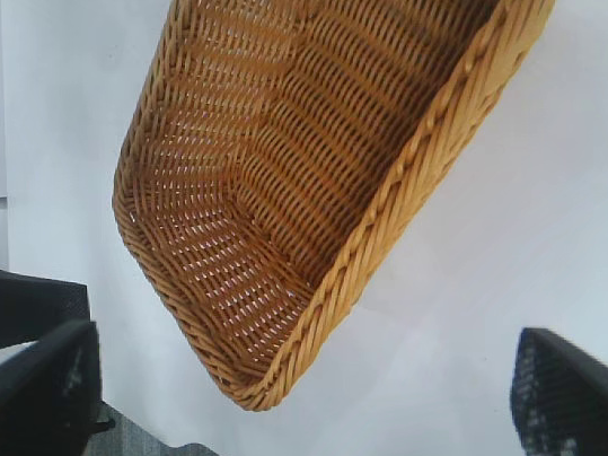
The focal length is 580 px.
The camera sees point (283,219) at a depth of 0.368 m.
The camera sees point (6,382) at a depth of 0.092 m.
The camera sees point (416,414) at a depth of 0.319 m.
